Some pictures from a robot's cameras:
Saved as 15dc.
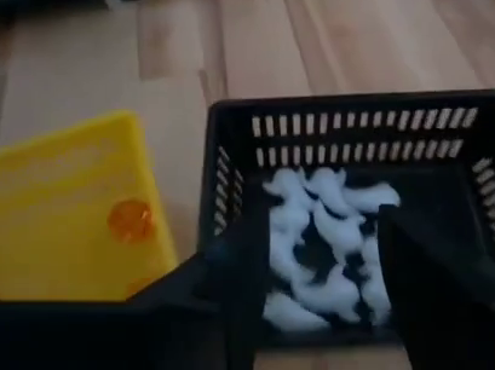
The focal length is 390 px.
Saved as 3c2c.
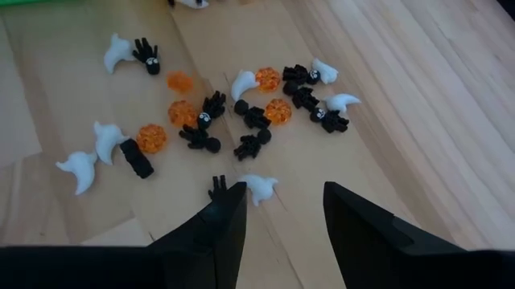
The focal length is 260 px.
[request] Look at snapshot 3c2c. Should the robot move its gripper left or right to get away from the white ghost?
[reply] Right.
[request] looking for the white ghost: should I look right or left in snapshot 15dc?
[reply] Right.
